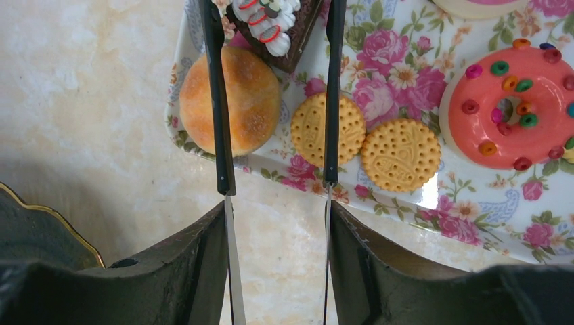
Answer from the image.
### Does moving the red doughnut at x=526, y=74 leftward, as the camera sees it, eat into the gap between it and the bun at x=252, y=82?
Yes.

### Looking at a see-through print of this image from behind, is the red doughnut at x=526, y=74 to the right or left of the brown cake slice at x=285, y=62?
Left.

